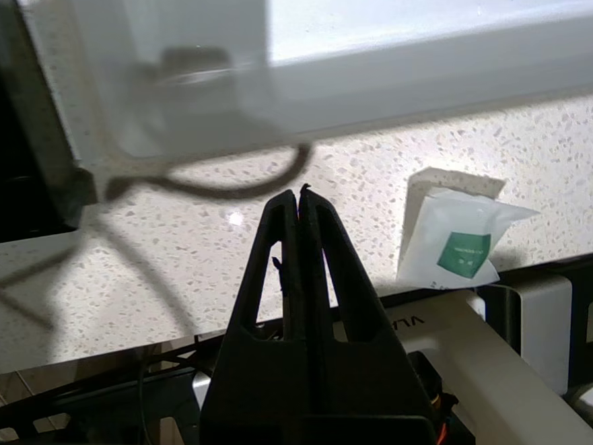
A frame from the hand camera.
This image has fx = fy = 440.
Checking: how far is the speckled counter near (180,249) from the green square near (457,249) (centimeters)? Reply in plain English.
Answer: Somewhere around 16.4 cm.
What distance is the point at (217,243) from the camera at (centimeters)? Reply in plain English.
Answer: 25.8 cm.
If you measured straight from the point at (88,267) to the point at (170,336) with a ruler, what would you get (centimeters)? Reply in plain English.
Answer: Best guess: 7.7 cm.
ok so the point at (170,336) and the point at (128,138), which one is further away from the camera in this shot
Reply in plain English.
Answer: The point at (170,336) is deeper.
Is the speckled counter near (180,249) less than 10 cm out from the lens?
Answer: No
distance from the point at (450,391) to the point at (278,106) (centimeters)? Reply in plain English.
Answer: 26.5 cm
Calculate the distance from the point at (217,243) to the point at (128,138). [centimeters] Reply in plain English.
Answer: Close to 7.9 cm.
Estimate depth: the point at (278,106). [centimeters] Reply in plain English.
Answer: Roughly 24.6 cm.
